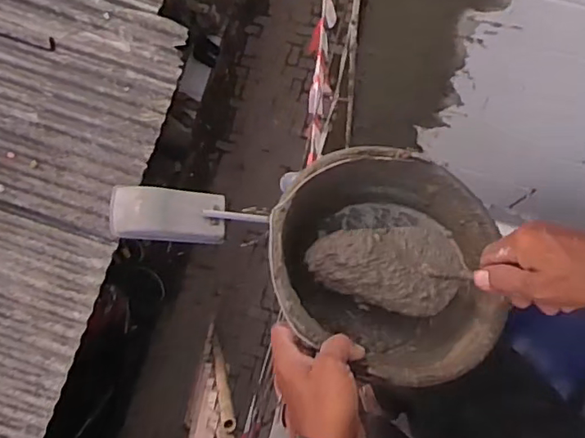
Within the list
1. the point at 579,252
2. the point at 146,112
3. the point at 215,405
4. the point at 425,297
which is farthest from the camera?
the point at 146,112

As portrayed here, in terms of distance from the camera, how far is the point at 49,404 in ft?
7.115

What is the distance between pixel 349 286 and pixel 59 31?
233.1 centimetres

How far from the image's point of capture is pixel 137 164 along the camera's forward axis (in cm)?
238.4

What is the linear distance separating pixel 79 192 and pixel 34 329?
22.32 inches

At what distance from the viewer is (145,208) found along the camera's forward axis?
145.8 cm

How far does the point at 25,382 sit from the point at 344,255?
6.677 ft

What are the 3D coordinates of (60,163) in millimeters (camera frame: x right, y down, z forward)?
(-964, -230, 2353)

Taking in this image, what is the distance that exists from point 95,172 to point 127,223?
100.2 centimetres

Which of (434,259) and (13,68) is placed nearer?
(434,259)

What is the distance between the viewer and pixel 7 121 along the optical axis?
242.5 cm

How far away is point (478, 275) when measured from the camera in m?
0.512

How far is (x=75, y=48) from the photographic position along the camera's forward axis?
2428 mm

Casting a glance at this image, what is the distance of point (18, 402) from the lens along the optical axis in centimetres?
218.1

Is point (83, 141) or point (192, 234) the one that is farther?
point (83, 141)

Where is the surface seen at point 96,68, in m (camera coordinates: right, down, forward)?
(-0.839, -0.646, 2.410)

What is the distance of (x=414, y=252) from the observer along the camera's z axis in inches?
22.58

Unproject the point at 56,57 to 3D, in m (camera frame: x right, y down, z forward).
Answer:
(-1.018, -0.697, 2.435)

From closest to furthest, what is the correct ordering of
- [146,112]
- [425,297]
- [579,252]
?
1. [579,252]
2. [425,297]
3. [146,112]

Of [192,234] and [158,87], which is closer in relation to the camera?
[192,234]

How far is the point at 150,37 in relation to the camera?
8.073 ft

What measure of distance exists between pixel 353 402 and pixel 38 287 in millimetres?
2157

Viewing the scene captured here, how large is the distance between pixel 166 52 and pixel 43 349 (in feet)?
4.387
